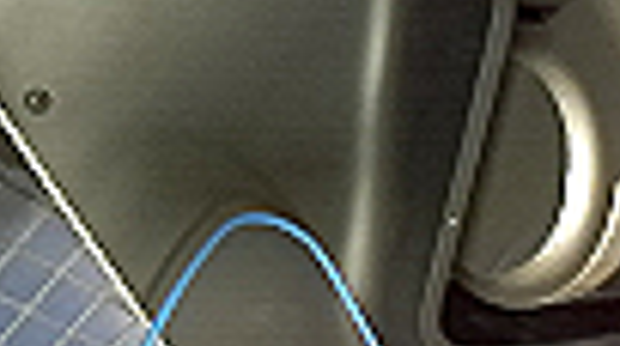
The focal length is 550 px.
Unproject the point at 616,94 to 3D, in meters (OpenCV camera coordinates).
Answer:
(0.108, -0.028, 0.196)

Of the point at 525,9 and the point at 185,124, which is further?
the point at 525,9

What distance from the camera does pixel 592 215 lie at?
0.669 ft

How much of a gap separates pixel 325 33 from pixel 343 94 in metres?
0.03

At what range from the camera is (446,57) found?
0.769 feet

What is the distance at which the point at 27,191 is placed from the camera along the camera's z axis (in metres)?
0.50

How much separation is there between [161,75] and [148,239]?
0.07 m

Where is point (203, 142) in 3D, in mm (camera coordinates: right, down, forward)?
(-45, -13, 226)

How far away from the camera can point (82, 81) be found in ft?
0.66

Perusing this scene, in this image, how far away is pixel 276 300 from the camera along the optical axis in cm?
25.6

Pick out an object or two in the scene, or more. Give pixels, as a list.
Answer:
- thin light-blue cable (258, 221)

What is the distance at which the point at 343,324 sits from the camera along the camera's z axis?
27.4 cm

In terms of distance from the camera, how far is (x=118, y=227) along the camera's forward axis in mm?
217

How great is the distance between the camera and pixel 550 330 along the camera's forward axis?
12.26 inches

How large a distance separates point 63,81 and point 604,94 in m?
0.20

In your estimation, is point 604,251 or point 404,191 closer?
point 604,251

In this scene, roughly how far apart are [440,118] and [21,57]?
0.17 m

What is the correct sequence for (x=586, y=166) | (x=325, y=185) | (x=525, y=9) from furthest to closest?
(x=525, y=9), (x=325, y=185), (x=586, y=166)
